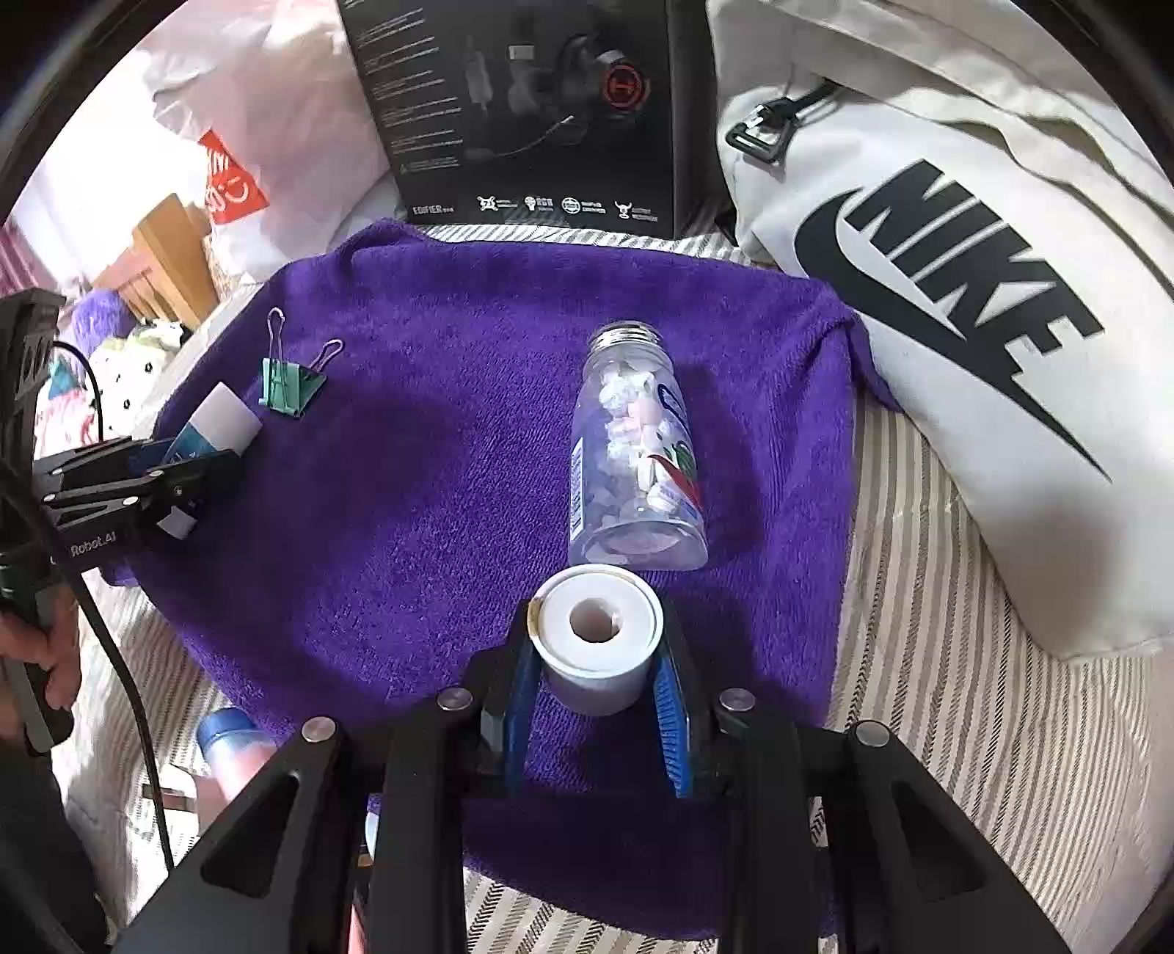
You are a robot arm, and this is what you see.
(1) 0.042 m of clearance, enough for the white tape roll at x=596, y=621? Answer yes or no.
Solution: Yes.
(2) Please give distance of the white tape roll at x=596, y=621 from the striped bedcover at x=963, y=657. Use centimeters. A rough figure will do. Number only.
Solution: 13
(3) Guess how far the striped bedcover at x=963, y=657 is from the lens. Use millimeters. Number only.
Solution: 110
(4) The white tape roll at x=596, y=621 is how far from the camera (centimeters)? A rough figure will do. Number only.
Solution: 11
